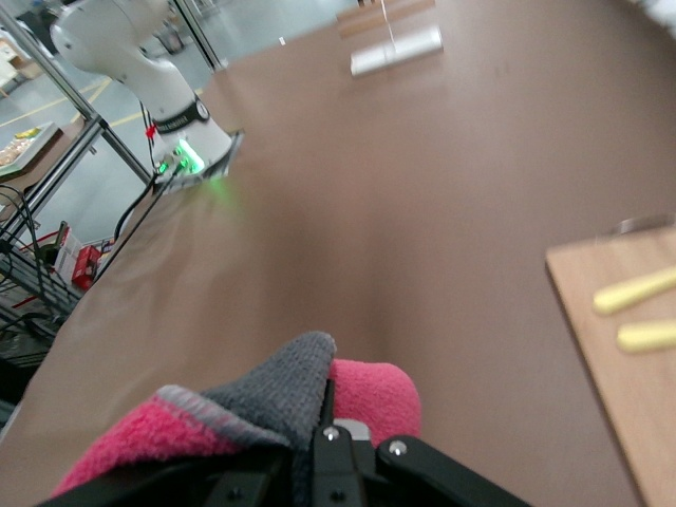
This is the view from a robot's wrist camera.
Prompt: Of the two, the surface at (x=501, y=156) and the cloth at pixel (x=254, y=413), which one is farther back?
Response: The surface at (x=501, y=156)

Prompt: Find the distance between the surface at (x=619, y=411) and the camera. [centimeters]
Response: 38 cm

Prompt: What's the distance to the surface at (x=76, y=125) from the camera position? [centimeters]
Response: 181 cm

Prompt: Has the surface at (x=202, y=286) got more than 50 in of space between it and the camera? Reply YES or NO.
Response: NO

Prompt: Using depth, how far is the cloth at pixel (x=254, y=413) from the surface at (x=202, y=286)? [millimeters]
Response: 647 mm

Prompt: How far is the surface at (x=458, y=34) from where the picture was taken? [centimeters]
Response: 100 cm

